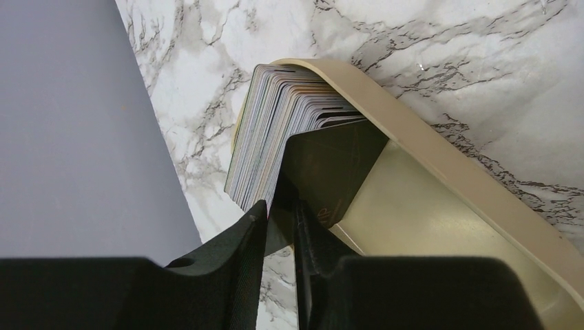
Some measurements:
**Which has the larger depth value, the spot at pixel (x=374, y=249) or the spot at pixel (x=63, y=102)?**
The spot at pixel (x=63, y=102)

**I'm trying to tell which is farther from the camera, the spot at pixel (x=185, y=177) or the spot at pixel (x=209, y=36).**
The spot at pixel (x=185, y=177)

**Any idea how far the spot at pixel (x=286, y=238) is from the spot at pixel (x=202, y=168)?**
Around 0.179 m

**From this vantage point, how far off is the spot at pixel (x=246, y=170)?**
Around 0.156 m

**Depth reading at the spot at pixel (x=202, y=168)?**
Around 0.307 m

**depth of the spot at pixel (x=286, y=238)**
Around 0.156 m

